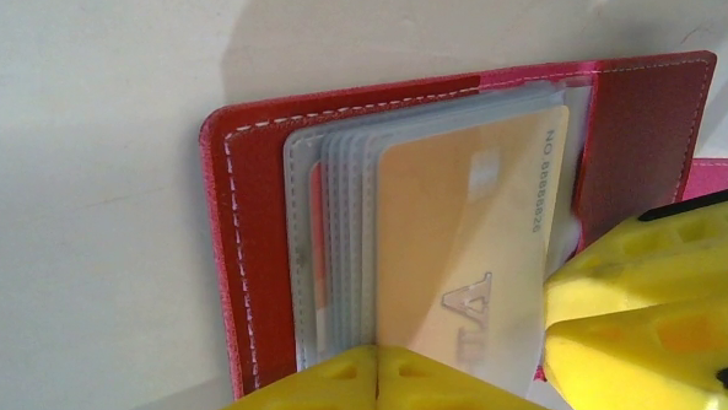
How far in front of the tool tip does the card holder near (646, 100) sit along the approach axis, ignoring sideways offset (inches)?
2.5 inches ahead.
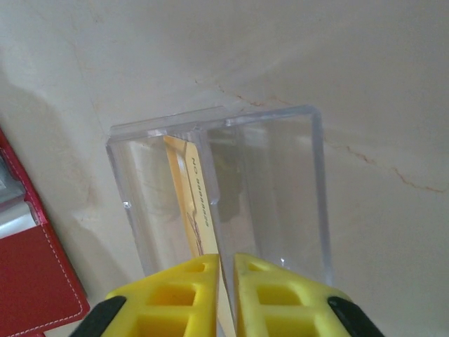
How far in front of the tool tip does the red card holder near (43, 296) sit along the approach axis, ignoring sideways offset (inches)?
1.3 inches ahead.
